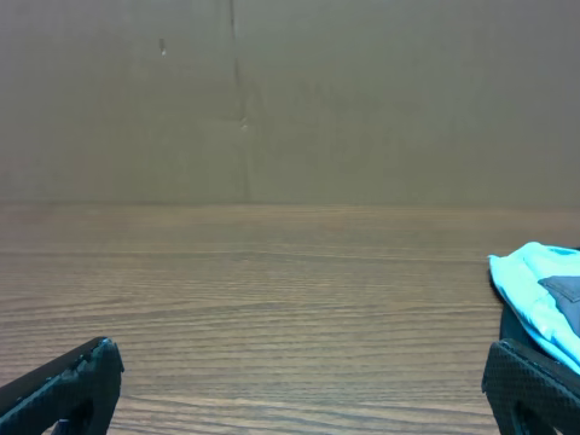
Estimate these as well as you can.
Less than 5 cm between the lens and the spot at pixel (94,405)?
No
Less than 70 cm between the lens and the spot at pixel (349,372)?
Yes
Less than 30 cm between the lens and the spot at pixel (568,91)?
No
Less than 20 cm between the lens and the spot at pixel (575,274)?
No
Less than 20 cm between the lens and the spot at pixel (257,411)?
No
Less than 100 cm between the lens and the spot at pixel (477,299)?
Yes
